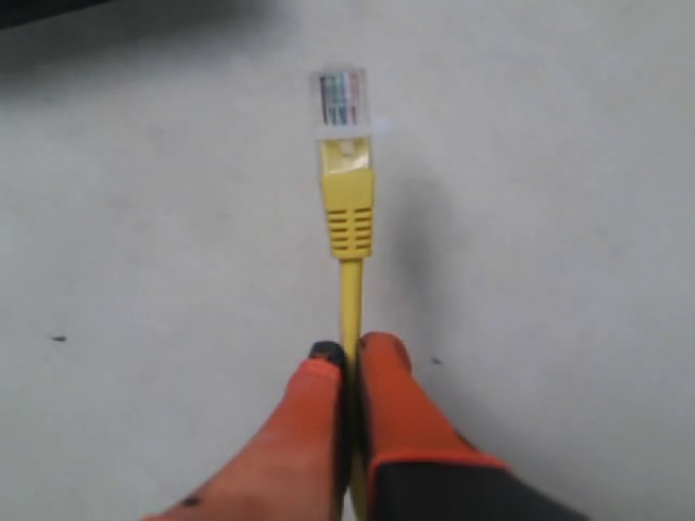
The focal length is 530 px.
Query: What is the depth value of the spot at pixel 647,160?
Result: Around 151 mm.
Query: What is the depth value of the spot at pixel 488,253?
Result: Around 153 mm.
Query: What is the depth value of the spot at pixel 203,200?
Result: Around 146 mm.
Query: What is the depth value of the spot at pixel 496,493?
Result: Around 62 mm.
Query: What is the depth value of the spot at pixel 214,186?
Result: Around 146 mm.
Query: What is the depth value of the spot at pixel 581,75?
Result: Around 146 mm.
